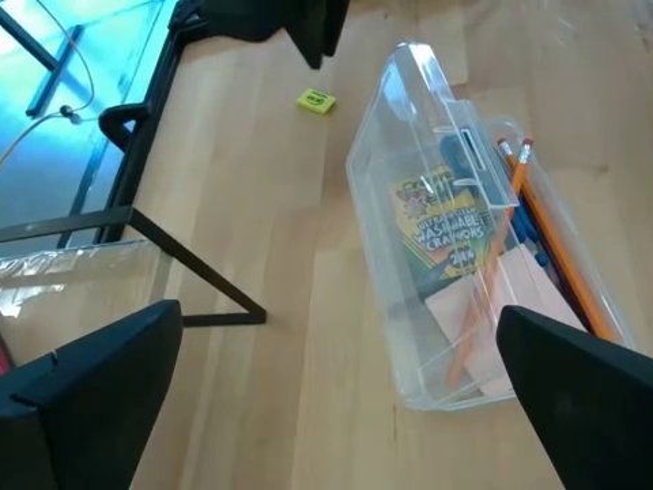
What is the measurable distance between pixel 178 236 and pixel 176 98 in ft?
0.750

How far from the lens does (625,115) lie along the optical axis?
370 mm

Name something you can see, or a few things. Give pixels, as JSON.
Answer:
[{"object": "crayon pack", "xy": [446, 225]}]

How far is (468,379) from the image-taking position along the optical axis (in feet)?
1.023

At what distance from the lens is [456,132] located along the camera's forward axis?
22.7 cm

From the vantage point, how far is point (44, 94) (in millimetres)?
1809

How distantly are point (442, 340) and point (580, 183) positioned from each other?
166 mm

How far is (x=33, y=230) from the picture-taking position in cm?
25.7

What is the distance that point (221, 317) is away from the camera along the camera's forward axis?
1.311 ft

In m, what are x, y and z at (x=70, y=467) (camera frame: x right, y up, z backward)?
(-0.038, -0.033, -0.063)

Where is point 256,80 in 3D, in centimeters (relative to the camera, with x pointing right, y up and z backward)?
(-8.8, 20.5, -54.8)

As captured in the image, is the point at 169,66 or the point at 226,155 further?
the point at 169,66

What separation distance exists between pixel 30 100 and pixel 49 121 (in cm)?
24.9

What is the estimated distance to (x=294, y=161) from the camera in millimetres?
463

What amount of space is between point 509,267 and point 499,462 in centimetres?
12.6

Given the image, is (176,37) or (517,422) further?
(176,37)

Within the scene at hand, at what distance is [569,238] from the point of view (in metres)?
0.336

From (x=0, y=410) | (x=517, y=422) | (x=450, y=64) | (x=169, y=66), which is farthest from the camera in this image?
(x=169, y=66)
